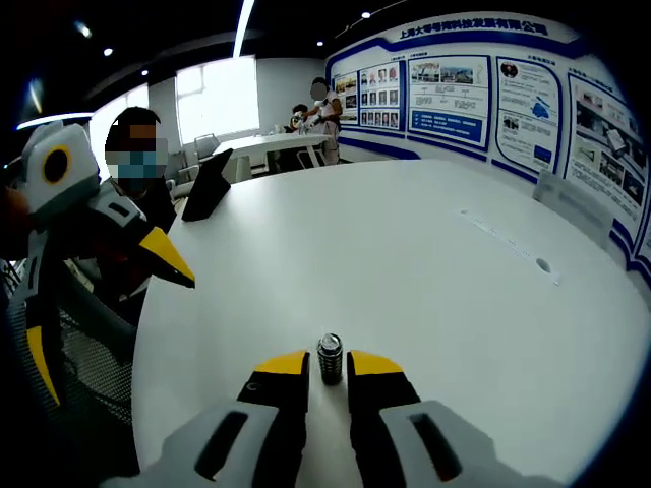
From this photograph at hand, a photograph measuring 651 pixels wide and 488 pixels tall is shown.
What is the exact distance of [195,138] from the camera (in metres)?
3.084

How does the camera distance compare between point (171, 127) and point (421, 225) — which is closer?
point (421, 225)

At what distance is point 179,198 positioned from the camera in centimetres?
183.0

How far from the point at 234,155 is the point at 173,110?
3025mm

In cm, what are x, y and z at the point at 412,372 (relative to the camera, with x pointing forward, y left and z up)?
(14.8, -6.9, -10.1)

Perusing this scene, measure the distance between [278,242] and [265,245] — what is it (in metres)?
0.019

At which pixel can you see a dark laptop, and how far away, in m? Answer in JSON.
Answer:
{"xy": [209, 183], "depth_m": 0.447}

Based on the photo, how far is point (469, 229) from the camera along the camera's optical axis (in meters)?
0.339

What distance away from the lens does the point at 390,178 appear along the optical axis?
58.4 centimetres

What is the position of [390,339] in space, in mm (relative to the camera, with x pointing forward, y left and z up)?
(178, -55, -80)

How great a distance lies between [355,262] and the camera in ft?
0.889

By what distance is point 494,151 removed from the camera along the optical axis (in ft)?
4.732

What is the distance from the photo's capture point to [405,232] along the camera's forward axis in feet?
1.089

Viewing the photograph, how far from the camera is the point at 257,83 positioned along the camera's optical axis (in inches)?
121.99

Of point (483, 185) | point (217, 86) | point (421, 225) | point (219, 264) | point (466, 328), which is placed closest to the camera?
point (466, 328)

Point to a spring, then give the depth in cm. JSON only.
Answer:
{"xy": [331, 358], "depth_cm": 11.6}

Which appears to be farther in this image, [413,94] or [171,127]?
[171,127]

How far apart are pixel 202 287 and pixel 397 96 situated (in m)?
3.136

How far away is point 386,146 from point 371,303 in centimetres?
321.4
